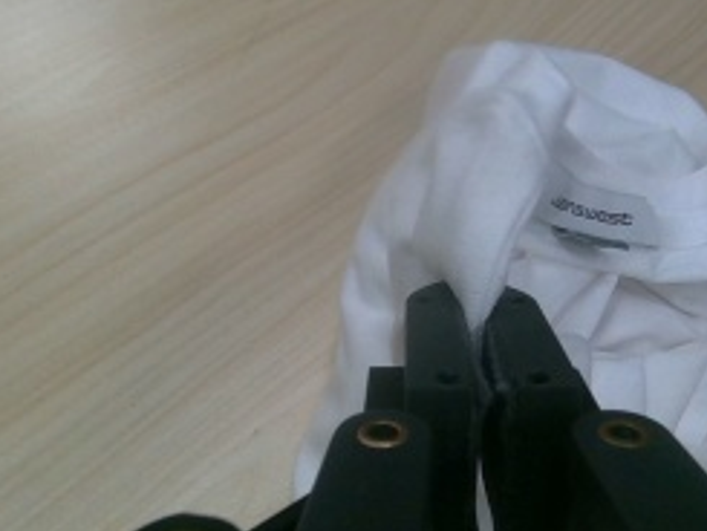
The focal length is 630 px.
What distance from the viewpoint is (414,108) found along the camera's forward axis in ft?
0.914

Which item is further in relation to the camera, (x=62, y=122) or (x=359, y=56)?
(x=359, y=56)

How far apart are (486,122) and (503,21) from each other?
0.191 m

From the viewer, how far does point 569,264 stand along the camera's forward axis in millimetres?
185

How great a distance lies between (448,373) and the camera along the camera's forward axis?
0.083 metres

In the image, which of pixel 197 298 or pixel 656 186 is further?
pixel 197 298

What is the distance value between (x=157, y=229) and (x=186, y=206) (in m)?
0.014

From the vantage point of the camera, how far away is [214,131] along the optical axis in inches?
10.26

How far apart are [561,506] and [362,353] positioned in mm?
119

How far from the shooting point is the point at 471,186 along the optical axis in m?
0.142

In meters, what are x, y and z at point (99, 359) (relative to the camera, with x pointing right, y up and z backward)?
(-0.079, -0.030, -0.202)

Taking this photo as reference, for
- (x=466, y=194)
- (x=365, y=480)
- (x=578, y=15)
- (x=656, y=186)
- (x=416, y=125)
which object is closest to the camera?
(x=365, y=480)

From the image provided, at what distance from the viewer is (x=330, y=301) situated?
22.1 cm

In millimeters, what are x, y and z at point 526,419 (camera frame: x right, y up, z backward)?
(22, -19, -77)

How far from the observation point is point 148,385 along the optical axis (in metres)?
0.198

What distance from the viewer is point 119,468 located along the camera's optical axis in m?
0.183

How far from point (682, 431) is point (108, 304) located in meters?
0.191

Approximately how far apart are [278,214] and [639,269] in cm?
12.9

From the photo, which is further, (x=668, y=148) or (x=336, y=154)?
(x=336, y=154)

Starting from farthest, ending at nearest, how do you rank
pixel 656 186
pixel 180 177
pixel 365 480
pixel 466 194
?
pixel 180 177, pixel 656 186, pixel 466 194, pixel 365 480

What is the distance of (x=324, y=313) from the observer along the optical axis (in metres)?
0.218

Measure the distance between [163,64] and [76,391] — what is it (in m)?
0.150

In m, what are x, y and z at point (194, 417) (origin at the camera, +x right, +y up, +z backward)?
(-0.048, -0.047, -0.194)
